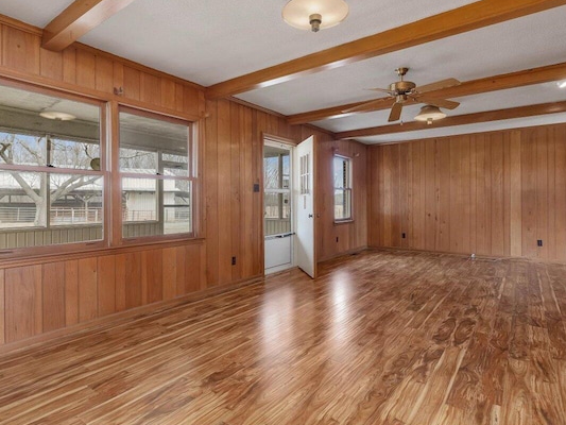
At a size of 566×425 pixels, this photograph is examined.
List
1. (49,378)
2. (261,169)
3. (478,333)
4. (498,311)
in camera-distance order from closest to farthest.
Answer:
(49,378), (478,333), (498,311), (261,169)

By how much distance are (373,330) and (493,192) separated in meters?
4.96

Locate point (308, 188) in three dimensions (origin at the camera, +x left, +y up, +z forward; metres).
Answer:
(-0.39, 0.37, 5.17)

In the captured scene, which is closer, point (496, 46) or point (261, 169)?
point (496, 46)

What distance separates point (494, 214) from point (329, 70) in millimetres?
4861

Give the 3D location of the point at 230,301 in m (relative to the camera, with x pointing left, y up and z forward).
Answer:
(0.59, -1.01, 3.93)

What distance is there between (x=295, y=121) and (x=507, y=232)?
14.8 ft

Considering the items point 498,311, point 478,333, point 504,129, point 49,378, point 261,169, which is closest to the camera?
point 49,378

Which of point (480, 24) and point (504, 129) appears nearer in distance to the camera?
point (480, 24)

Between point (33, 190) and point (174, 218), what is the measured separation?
4.63ft

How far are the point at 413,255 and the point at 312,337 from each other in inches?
186

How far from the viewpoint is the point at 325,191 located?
21.5ft

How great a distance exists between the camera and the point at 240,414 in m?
1.85

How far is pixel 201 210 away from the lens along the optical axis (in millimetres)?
4125

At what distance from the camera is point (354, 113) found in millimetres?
4632

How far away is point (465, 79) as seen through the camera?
3759 mm

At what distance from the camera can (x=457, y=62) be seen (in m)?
3.29

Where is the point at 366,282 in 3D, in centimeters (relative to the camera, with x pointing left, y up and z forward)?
(-118, -97, 477)

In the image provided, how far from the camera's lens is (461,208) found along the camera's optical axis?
6811 millimetres

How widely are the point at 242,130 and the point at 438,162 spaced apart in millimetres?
4463

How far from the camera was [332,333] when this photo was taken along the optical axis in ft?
9.66

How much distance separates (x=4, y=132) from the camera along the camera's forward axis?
2.73 metres

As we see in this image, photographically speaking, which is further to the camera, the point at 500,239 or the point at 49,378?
the point at 500,239
